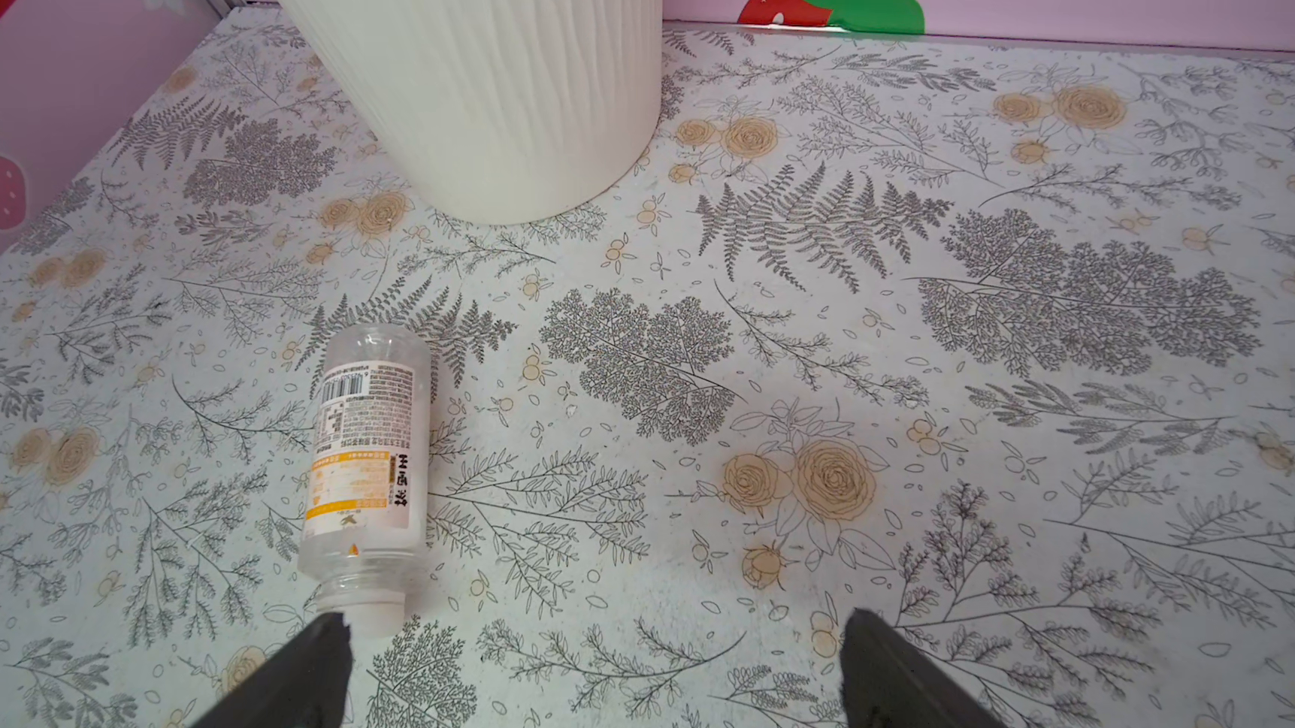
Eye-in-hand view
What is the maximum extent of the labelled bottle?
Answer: Approximately 14.6 cm.
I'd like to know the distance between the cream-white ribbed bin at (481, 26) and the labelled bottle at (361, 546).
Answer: Approximately 23.8 cm.
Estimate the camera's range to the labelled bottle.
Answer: Approximately 23.0 cm.
